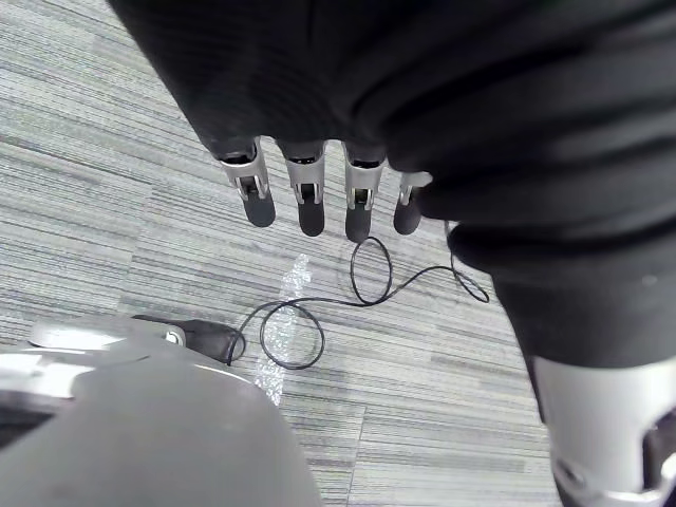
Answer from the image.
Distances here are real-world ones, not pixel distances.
pixel [180, 217] / pixel [304, 325] distance	29 cm
camera-to-pixel [304, 325] distance	62 cm
camera-to-pixel [199, 312] distance	55 cm
measured depth of pixel [192, 242]	55 cm
pixel [180, 217] observed depth	54 cm
distance from camera to pixel [185, 155]	55 cm
